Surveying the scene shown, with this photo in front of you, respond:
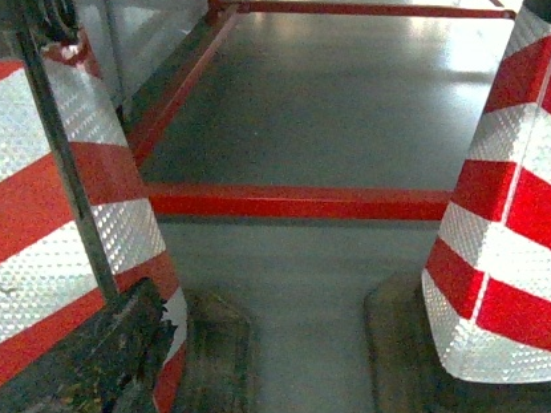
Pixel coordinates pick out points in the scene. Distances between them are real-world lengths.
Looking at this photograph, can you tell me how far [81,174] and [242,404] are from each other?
36.1cm

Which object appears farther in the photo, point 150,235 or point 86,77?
point 150,235

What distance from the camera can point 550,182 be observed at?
492 mm

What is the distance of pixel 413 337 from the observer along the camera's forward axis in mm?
764

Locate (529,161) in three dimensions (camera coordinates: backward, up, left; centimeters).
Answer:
(-48.7, 4.3, -24.2)

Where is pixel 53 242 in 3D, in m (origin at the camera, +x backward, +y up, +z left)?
(-0.468, -0.029, 0.180)

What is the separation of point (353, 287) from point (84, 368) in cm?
83.7

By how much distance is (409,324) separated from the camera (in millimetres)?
788

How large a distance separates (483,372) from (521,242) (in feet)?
0.570

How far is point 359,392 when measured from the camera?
728 mm

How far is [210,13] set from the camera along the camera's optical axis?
6.804ft

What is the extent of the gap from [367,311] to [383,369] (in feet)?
0.374

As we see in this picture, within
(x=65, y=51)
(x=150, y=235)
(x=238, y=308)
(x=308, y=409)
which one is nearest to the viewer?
(x=65, y=51)

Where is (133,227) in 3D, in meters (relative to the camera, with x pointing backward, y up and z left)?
(-0.554, -0.021, 0.139)

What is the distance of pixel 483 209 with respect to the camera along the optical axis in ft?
1.800

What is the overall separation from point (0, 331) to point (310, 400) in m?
0.389

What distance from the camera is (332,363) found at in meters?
0.772

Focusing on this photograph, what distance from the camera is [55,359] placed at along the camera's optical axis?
87 millimetres

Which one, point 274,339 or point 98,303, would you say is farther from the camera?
point 274,339

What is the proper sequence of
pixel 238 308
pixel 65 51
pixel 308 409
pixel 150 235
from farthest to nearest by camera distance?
pixel 238 308
pixel 308 409
pixel 150 235
pixel 65 51

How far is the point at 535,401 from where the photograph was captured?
0.621 metres

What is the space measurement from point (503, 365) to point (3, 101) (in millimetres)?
558
